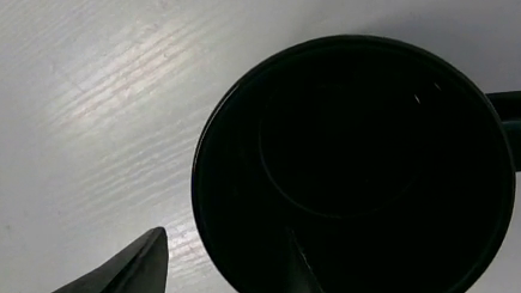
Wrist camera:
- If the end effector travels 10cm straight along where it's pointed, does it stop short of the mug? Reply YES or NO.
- NO.
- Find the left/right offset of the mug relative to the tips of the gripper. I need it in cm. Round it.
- Estimate: 5cm right.
